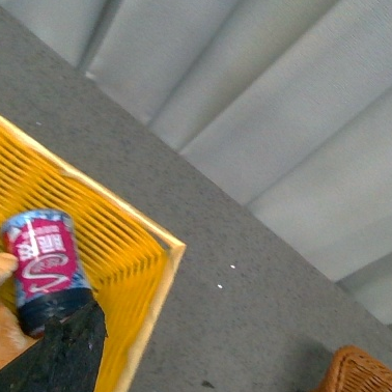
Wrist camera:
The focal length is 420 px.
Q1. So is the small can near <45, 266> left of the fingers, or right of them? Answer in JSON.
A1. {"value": "left"}

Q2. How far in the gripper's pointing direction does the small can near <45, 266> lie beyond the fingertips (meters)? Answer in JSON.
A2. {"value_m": 0.143}

